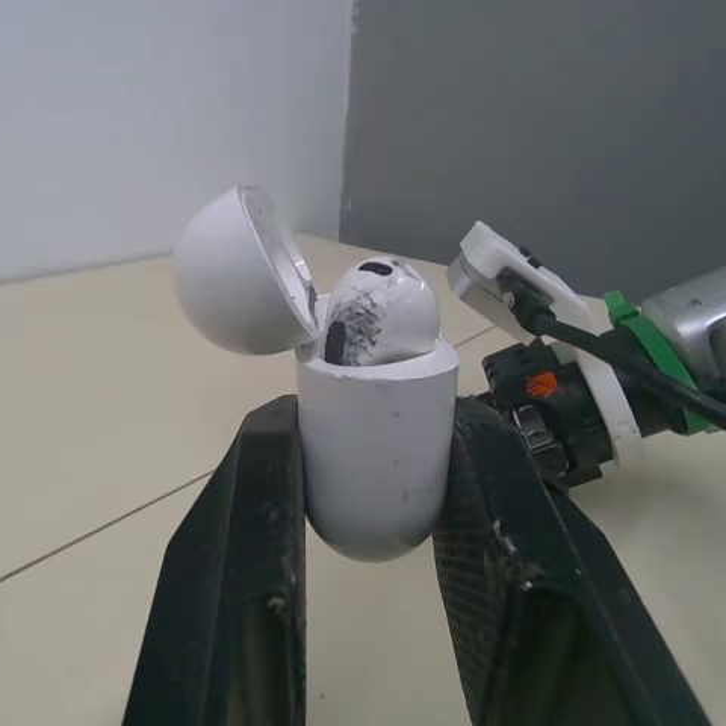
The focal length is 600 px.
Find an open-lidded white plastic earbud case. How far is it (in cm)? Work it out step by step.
Pixel: (377, 422)
Endpoints: (234, 187), (434, 522)
Apparent size = √((434 - 234)² + (522 - 187)²) = 390 px
True size ≈ 4.9 cm
Depth = focal length · true size / apparent size = 600 · 4.9 / 390 = 7.5 cm
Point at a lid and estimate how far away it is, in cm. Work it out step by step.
Pixel: (242, 279)
Endpoints: (208, 205), (273, 353)
Apparent size = √((273 - 208)² + (353 - 205)²) = 162 px
True size ≈ 2.0 cm
Depth = focal length · true size / apparent size = 600 · 2.0 / 162 = 7.4 cm
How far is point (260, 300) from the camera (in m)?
0.068
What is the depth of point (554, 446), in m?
0.246
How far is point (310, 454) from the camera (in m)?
0.077
